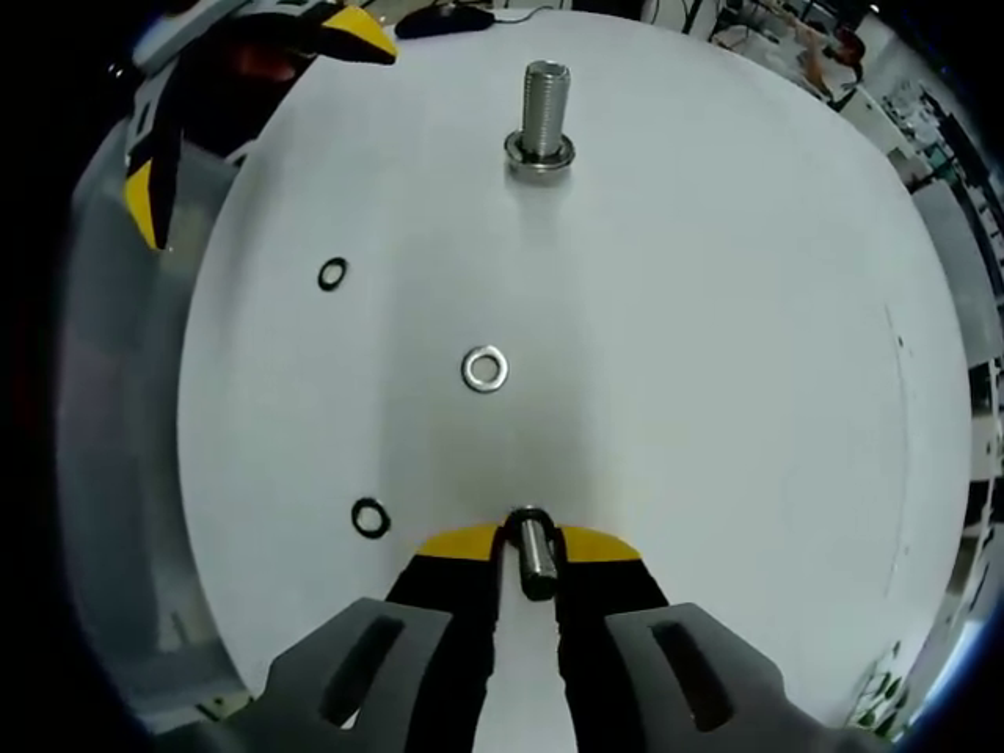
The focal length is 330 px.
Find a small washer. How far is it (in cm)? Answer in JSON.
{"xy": [482, 385], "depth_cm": 13.6}
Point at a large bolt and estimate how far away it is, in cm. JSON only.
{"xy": [538, 149], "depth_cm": 13.4}
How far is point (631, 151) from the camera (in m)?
0.161
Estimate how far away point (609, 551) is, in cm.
8.5
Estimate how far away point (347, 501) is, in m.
0.127
